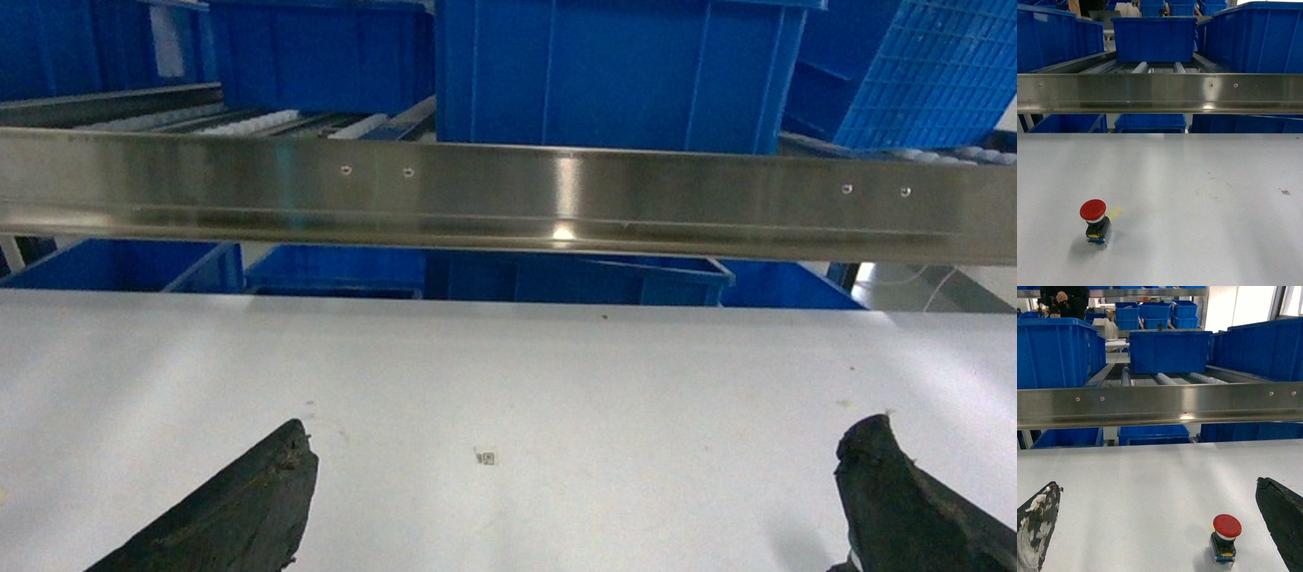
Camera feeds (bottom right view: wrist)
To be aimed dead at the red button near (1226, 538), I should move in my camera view down.
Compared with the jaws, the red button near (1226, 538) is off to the right.
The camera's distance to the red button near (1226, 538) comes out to 12.8 in.
